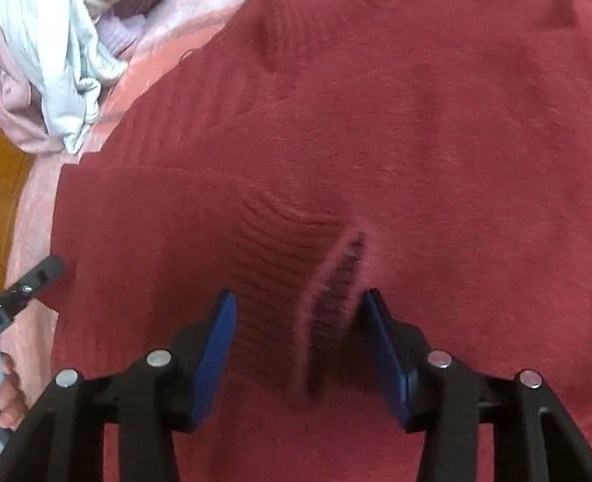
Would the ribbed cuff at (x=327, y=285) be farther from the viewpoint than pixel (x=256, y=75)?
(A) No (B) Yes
A
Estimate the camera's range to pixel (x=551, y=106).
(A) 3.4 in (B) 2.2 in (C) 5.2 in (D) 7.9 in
A
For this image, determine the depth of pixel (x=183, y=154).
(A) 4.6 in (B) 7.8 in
B
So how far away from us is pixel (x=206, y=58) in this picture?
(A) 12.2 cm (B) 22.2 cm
B
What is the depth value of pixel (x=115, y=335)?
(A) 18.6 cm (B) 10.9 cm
A
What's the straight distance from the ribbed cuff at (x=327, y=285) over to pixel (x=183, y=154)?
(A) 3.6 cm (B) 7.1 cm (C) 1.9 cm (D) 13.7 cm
D
